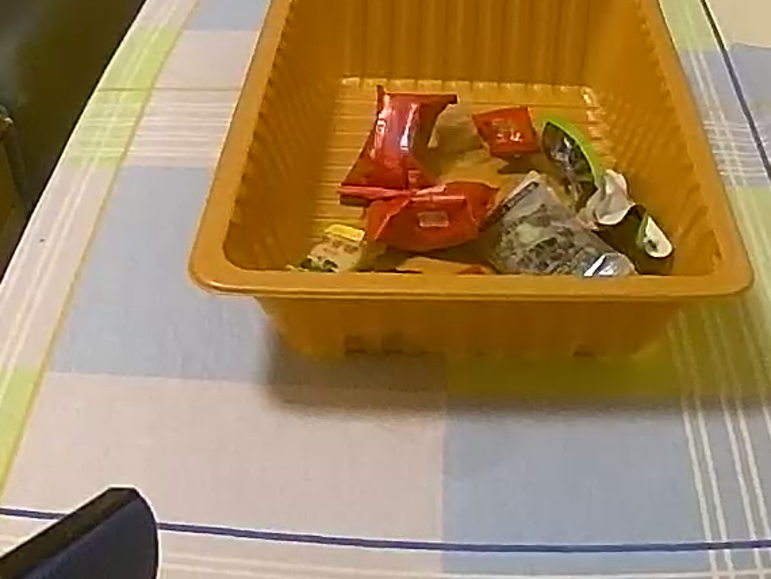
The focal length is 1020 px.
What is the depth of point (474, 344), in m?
0.416
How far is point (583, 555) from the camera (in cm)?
35.9
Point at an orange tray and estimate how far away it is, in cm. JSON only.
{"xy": [578, 46], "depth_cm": 58.3}
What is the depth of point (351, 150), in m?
0.537
